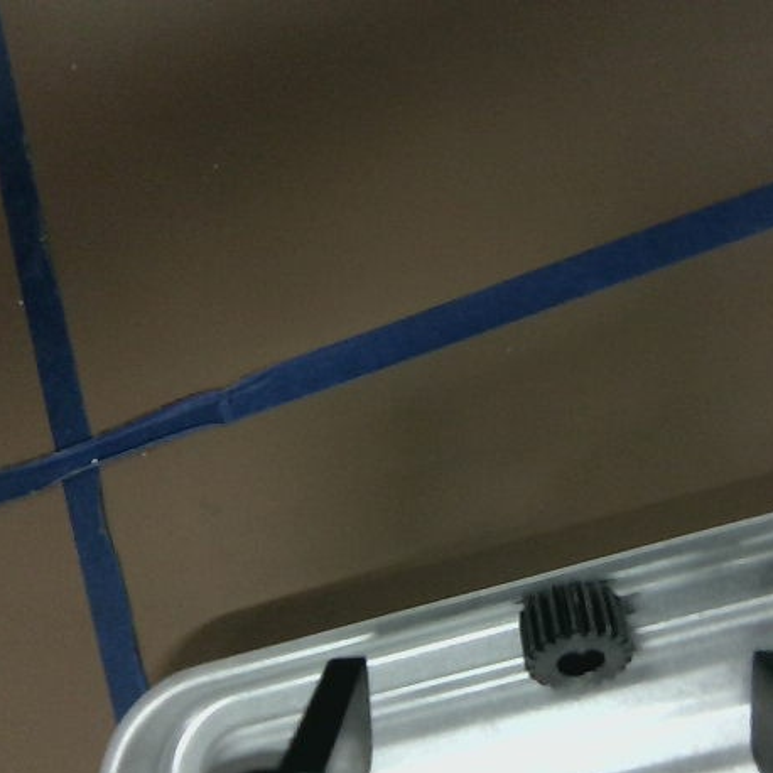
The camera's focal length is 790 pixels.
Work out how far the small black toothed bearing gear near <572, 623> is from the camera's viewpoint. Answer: 14.9 cm
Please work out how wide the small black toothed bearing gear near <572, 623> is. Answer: 2.1 cm
